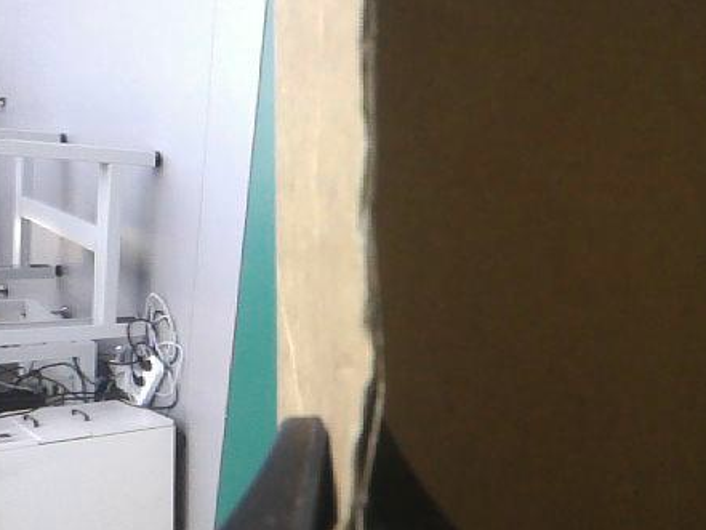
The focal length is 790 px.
**Question:** what depth is the surface at (63,457) at
Use centimetres.
**Answer:** 403.1 cm

**Question:** what depth is the surface at (317,465) at
Use centimetres.
**Answer:** 9.9 cm

**Question:** what depth is the surface at (349,511) at
Use centimetres.
**Answer:** 9.5 cm

**Question:** what depth is the surface at (418,489) at
Use centimetres.
**Answer:** 9.4 cm

